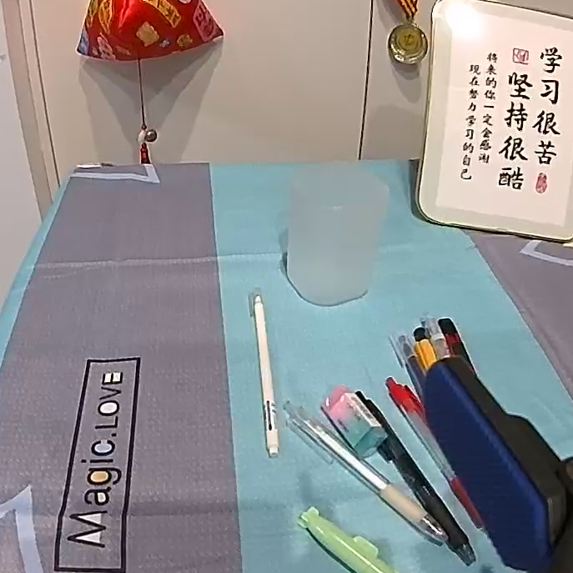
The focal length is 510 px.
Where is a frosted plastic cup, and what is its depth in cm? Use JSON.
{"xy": [345, 259], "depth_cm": 37.9}
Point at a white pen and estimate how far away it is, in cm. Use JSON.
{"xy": [257, 304], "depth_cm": 40.0}
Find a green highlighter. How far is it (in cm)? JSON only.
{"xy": [354, 553], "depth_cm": 21.7}
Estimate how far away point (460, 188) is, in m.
0.481
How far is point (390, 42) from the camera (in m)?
0.731
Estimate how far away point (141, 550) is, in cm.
23.1
